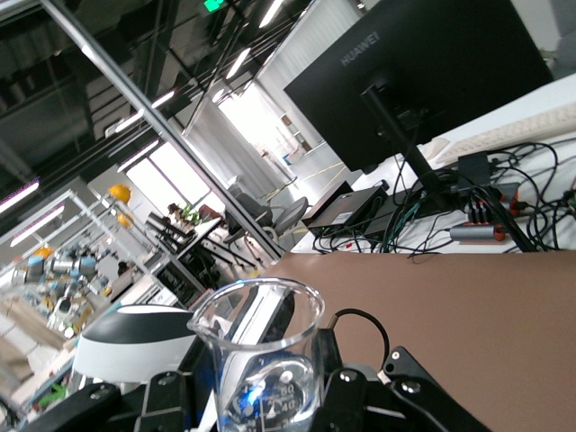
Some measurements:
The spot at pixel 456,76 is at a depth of 70.7 centimetres.
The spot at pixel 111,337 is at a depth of 25.5 centimetres.
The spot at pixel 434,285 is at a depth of 61.1 centimetres.
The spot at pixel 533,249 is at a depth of 52.7 centimetres.
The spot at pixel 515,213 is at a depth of 62.1 centimetres.
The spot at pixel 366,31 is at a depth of 73.8 centimetres.
